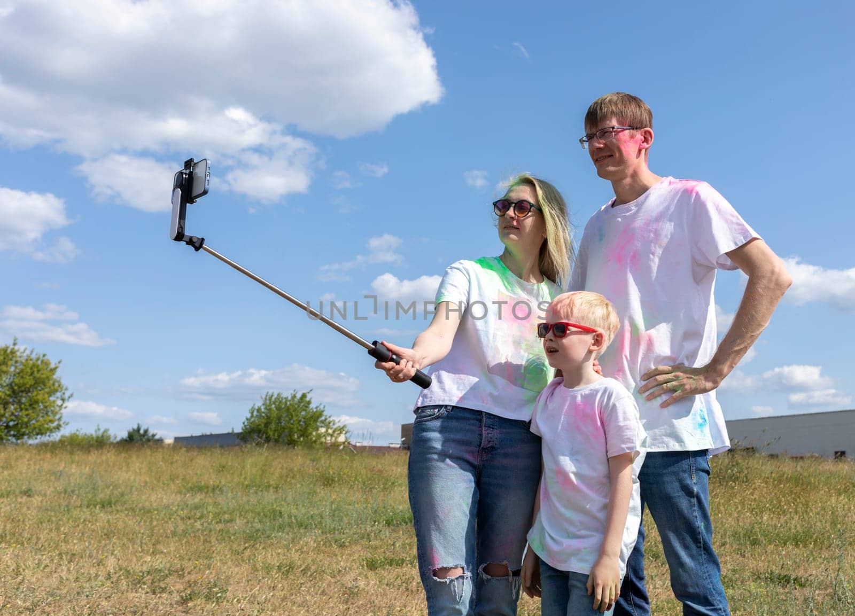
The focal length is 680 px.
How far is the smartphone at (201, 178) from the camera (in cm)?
280.5
